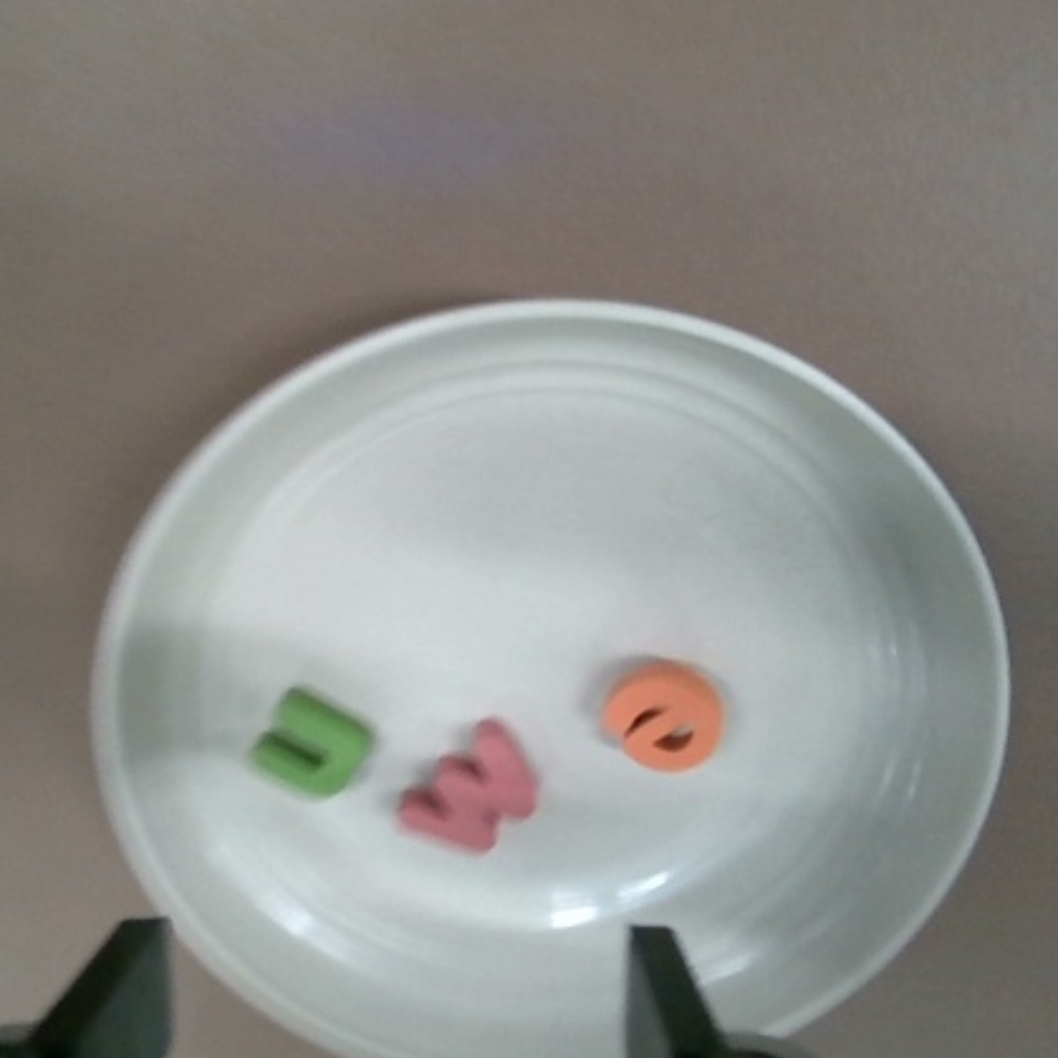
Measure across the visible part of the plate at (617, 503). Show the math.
True size ≈ 19.9 cm
Opposite edges: (118, 838), (981, 550)
Size in pixels = √((981 − 118)² + (838 − 550)²) = 910 px
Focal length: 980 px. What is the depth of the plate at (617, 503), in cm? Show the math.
Distance from the camera = focal length × true size / size in pixels = 980 × 19.9 / 910 = 21.4 cm
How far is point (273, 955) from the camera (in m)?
0.256
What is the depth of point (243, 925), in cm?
25.3
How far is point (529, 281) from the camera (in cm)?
20.3
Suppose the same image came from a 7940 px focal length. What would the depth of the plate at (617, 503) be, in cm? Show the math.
Distance from the camera = focal length × true size / size in pixels = 7940 × 19.9 / 910 = 173.6 cm
